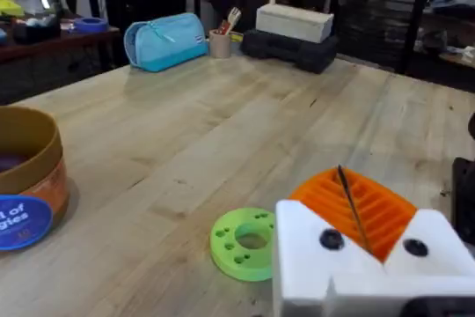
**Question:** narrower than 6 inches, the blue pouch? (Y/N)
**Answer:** Y.

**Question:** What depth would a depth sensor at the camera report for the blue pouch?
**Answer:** 29.0 inches.

